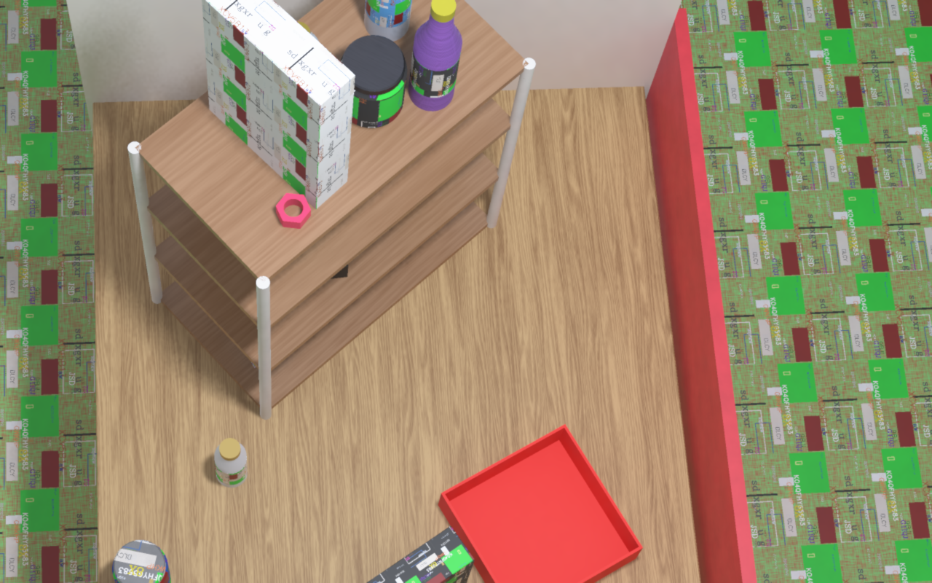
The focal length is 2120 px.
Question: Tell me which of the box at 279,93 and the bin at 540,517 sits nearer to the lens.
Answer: the box

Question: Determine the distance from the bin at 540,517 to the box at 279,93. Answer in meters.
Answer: 0.92 metres

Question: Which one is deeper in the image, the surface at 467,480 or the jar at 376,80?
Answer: the surface at 467,480

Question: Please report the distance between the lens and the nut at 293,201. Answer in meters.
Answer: 2.68 metres

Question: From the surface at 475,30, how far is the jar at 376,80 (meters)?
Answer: 0.22 metres

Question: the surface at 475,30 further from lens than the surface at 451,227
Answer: no

